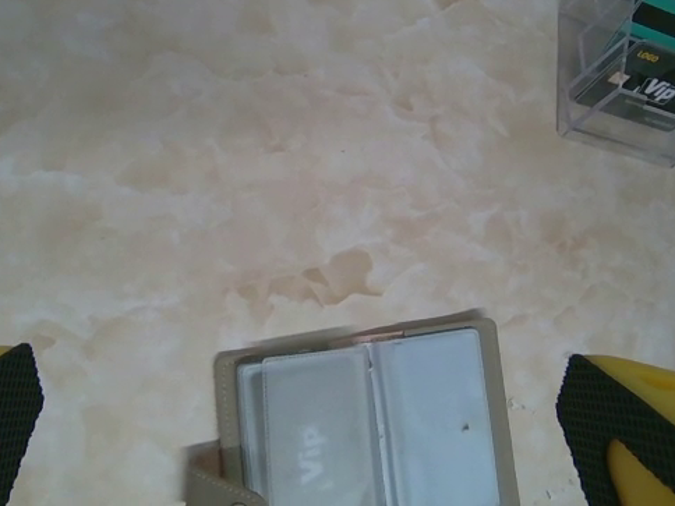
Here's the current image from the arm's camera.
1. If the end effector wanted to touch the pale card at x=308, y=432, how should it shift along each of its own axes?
right: 0.4 cm; down: 15.2 cm; forward: 11.3 cm
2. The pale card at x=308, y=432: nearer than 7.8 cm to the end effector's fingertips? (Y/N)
N
